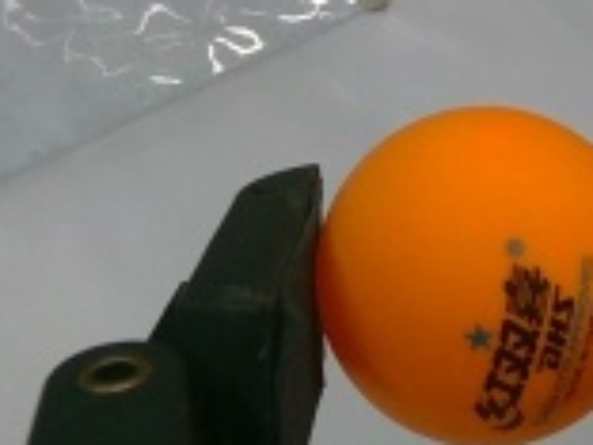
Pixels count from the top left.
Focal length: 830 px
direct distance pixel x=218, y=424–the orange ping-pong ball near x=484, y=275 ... 26 mm
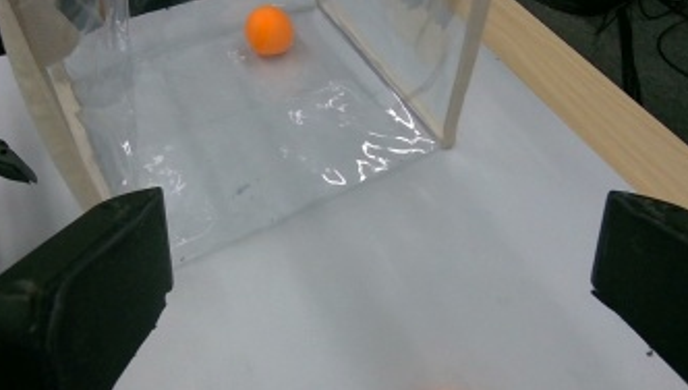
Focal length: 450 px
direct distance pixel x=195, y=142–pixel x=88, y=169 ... 141 mm
